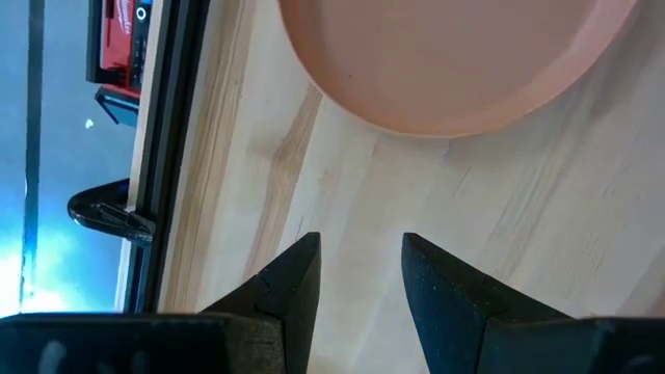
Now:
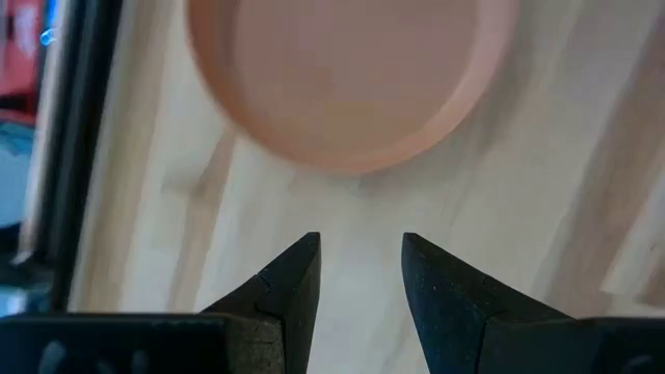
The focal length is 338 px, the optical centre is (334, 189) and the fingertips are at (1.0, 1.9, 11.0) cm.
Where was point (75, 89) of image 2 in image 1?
[174, 50]
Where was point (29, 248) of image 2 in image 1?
[135, 202]
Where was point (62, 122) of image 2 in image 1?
[162, 83]
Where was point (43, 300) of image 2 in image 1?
[147, 246]
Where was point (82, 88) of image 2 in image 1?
[179, 50]
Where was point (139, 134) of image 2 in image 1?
[228, 95]
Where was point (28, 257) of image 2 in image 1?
[134, 209]
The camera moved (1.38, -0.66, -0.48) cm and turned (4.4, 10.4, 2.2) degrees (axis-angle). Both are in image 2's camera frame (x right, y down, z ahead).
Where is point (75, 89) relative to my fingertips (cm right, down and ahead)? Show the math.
In image 1: (174, 50)
Lens distortion: small, but there's too little parallax to triangulate reliably
Depth ≈ 21.5 cm
Right of the camera ≈ -16.8 cm
Down from the camera ≈ -6.5 cm
Offset = (right, down, depth) - fingertips = (-16.8, -6.5, 21.5) - (1.0, 1.9, 11.0) = (-17.8, -8.4, 10.5) cm
Would the fingertips close on that exact spot? no
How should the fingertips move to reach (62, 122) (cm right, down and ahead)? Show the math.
In image 1: (162, 83)
Lens distortion: small
Without the rotation = (162, 83) rotated by (-4.4, -10.4, -2.2) degrees = (77, 109)
Parallax in x = 77 - 62 = 15 px
Pixels from centre = 77 - 334 = -257 px
Depth = (focal length * move right - pixels from centre * move ahead) / parallax = (338 * 1.38 - (-257) * (-0.48)) / 15 = (466.44 - 123.36) / 15 = 343.08 / 15 = 22.9 cm
Right of the camera ≈ -18.7 cm
Down from the camera ≈ -4.7 cm
Offset = (right, down, depth) - fingertips = (-18.7, -4.7, 22.9) - (1.0, 1.9, 11.0) = (-19.7, -6.6, 11.9) cm
Would the fingertips close on that exact spot? no
